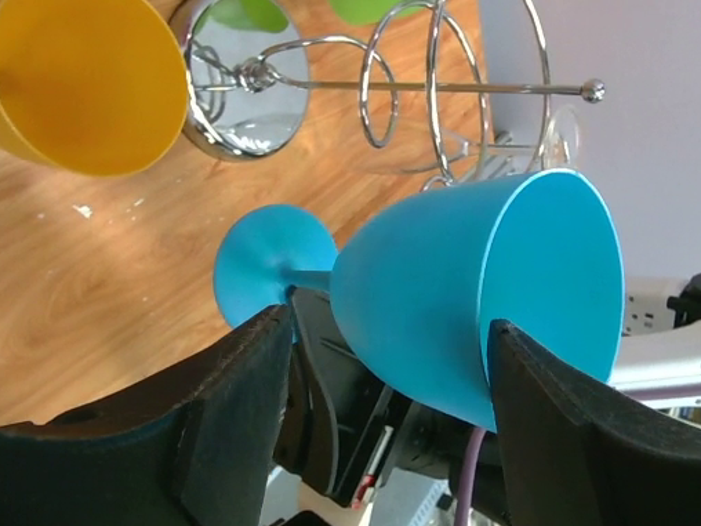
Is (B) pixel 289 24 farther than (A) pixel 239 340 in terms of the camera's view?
Yes

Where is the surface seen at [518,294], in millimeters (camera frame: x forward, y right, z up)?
(213, 67, -13)

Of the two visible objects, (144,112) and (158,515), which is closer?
(158,515)

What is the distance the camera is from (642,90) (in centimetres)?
73.6

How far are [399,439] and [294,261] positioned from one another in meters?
0.12

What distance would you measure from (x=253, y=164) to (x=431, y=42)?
0.868 feet

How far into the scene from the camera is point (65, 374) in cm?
41.2

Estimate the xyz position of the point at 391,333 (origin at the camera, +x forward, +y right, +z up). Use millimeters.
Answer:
(170, 13, -22)

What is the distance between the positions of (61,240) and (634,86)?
74.2 centimetres

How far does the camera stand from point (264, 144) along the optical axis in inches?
19.24

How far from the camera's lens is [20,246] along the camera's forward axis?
373mm

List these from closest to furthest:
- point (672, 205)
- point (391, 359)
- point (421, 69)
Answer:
point (391, 359), point (421, 69), point (672, 205)

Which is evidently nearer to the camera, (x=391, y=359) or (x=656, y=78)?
(x=391, y=359)

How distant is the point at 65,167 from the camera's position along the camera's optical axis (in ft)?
0.75

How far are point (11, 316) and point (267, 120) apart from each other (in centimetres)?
25.0

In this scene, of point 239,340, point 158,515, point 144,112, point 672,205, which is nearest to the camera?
point 158,515

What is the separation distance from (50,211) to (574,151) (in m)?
0.39

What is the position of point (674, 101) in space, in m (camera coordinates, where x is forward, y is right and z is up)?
(0.717, 0.454, 0.227)

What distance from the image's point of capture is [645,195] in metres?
0.82

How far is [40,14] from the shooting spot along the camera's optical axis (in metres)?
0.26

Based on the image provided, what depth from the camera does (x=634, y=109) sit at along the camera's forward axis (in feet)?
2.48

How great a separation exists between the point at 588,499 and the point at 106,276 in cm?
41.6

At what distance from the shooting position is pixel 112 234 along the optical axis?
0.42m
